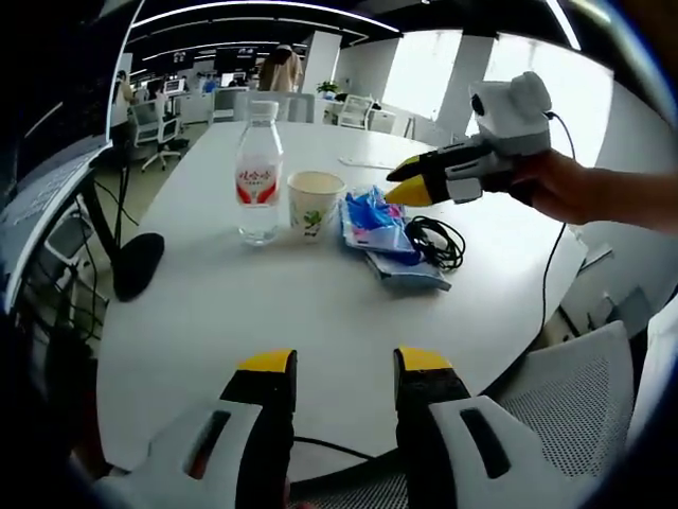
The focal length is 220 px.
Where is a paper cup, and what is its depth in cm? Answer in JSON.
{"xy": [319, 196], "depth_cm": 24.8}
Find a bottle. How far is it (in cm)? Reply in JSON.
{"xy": [260, 153], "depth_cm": 20.1}
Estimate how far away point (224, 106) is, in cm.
193.3
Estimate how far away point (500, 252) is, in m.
0.413
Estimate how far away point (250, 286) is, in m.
0.227
